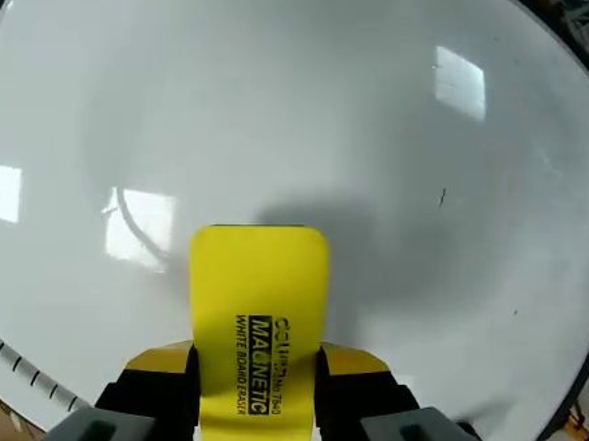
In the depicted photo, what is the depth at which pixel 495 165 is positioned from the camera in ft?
0.541

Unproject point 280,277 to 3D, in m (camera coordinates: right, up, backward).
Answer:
(-0.004, -0.018, -0.091)

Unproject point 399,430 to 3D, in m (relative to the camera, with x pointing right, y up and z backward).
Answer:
(0.027, -0.049, -0.050)

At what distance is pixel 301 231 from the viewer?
0.092m

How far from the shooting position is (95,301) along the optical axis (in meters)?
0.153

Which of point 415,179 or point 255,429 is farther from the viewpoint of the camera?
point 415,179

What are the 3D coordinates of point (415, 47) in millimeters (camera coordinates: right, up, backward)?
(86, 115, -152)

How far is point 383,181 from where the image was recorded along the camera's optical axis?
0.523 ft

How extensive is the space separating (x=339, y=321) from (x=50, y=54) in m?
0.295

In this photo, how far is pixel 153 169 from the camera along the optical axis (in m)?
0.148

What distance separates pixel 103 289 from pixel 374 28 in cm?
25.0

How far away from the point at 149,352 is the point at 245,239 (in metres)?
0.053

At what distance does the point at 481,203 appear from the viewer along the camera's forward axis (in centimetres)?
16.7

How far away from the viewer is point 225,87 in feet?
0.481

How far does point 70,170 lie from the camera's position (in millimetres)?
142

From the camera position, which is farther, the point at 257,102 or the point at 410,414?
the point at 257,102

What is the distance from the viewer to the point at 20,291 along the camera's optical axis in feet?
0.479

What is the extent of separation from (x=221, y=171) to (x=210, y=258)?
0.076 meters

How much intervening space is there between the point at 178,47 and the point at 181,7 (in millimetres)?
35

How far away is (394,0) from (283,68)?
106 mm

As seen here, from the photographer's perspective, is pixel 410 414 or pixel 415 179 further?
pixel 415 179

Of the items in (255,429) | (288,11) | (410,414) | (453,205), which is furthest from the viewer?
(453,205)

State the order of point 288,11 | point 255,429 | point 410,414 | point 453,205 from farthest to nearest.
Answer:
point 453,205
point 288,11
point 255,429
point 410,414
